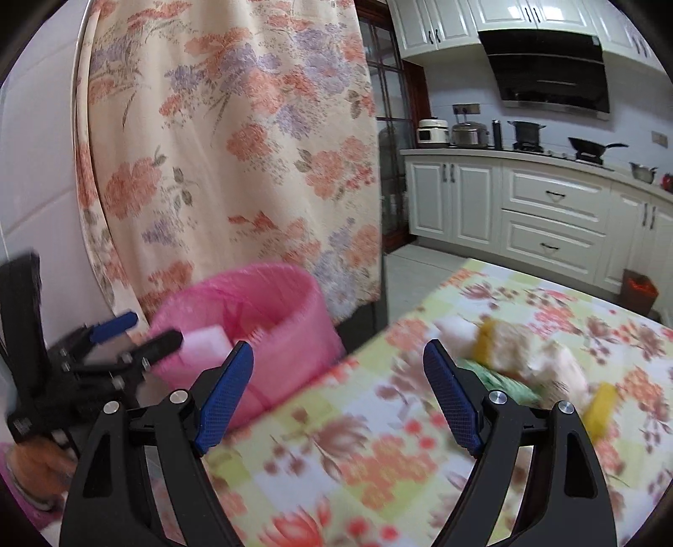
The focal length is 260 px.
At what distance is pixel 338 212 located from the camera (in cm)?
59.5

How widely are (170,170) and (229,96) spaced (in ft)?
0.558

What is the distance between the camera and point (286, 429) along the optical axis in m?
0.222

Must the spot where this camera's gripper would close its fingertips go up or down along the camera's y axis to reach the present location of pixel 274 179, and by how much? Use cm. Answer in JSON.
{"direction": "up", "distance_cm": 21.5}

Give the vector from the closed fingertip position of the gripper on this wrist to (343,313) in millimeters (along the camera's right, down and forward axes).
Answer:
(14, 51, 519)

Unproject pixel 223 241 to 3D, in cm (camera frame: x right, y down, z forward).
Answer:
(-22.0, -7.0, 46.2)

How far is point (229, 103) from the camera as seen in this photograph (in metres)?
0.360

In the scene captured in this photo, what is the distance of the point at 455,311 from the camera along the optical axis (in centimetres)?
34.1

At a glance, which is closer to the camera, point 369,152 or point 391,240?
point 369,152

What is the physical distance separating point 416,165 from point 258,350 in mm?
1877

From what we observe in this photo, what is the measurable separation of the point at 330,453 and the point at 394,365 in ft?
0.411

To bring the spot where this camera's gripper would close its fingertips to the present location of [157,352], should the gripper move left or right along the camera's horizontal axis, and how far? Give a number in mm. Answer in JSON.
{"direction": "left", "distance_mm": 117}

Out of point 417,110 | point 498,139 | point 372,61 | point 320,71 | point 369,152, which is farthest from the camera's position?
point 417,110

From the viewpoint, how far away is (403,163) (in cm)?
200.8

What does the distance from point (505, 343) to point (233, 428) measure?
0.953 feet

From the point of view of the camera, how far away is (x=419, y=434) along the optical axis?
0.196 meters

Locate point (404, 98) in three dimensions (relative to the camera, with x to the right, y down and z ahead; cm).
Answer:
(59.3, -159.7, 184.7)

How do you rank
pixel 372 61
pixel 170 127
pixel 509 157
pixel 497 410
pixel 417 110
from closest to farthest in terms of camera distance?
pixel 497 410, pixel 170 127, pixel 509 157, pixel 372 61, pixel 417 110

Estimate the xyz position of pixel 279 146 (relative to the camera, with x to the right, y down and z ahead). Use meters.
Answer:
(-0.109, -0.247, 0.433)

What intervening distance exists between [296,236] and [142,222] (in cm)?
29.2

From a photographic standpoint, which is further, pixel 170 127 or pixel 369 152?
pixel 369 152

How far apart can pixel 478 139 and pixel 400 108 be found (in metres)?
0.798

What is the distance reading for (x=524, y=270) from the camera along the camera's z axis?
4.527 feet

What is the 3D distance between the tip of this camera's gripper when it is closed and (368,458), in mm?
134

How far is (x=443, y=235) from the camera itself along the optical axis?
181.5cm

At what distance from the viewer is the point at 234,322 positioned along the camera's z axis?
1.399ft

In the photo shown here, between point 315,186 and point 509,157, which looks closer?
point 315,186
